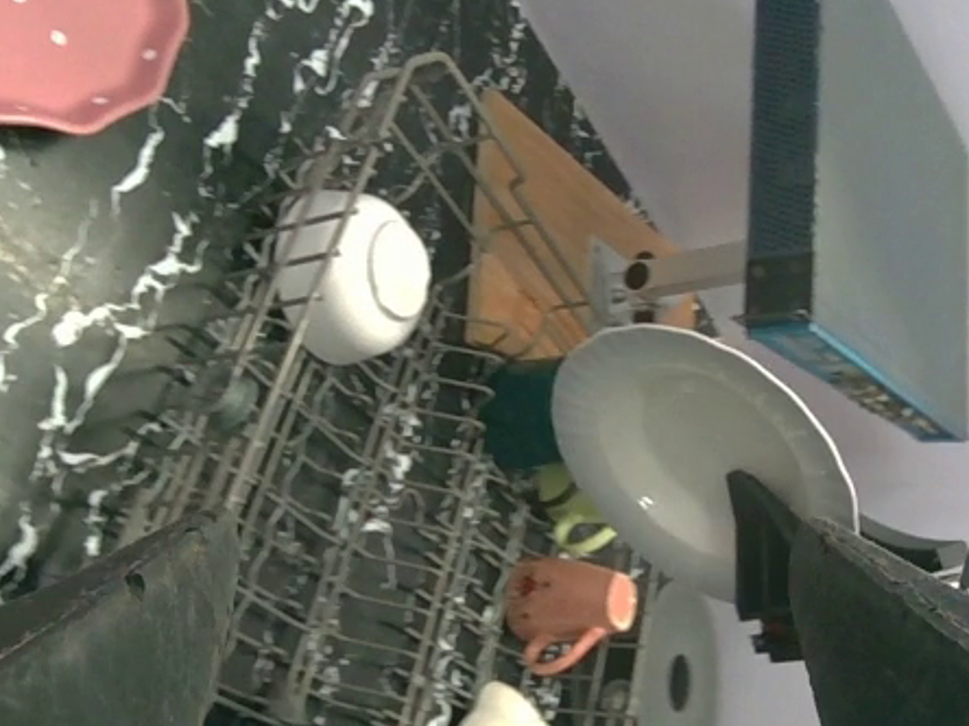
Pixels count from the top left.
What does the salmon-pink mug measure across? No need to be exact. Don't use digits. Four inches.
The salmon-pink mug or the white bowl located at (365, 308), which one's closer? The white bowl.
